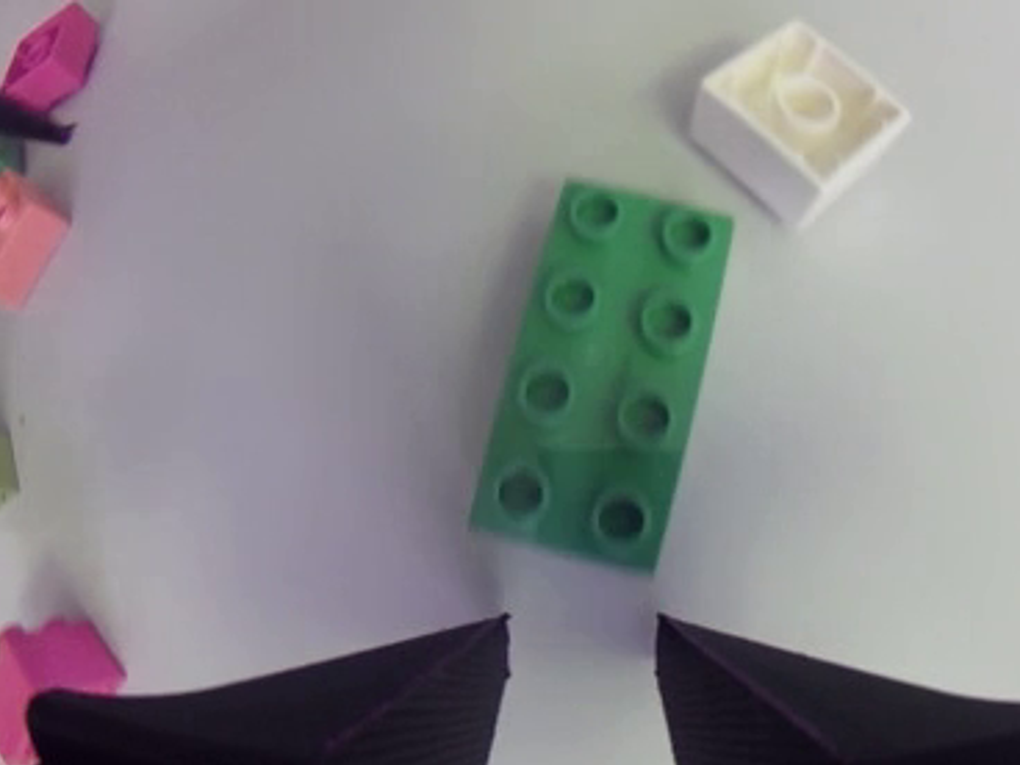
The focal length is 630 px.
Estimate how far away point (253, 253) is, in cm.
12.5
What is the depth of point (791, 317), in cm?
12.1
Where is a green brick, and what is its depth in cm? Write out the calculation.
Position in the image: (608, 372)
Edge pixels: (515, 351), (698, 397)
Size in the image = sqrt((698 - 515)^2 + (397 - 351)^2) = 189 px
Actual size: about 3.0 cm
Distance from the camera = focal length * actual size / size in the image = 630 * 3.0 / 189 = 10.0 cm
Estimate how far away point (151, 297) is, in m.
0.125
